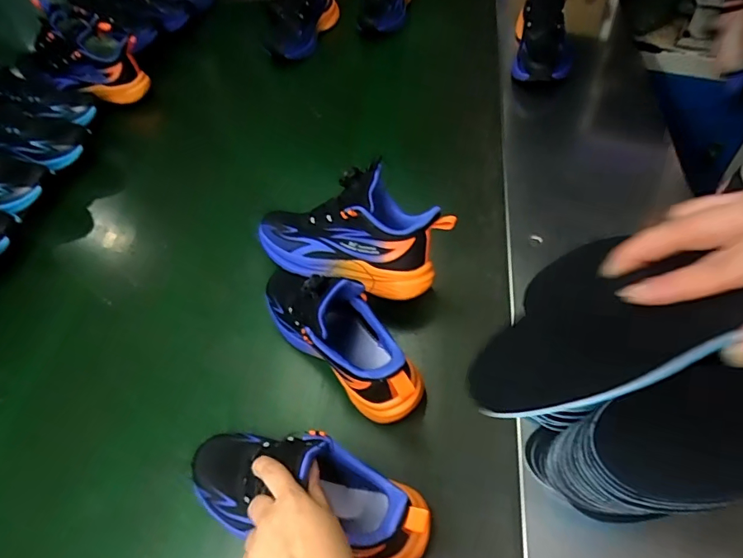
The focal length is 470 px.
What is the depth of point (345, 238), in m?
0.55
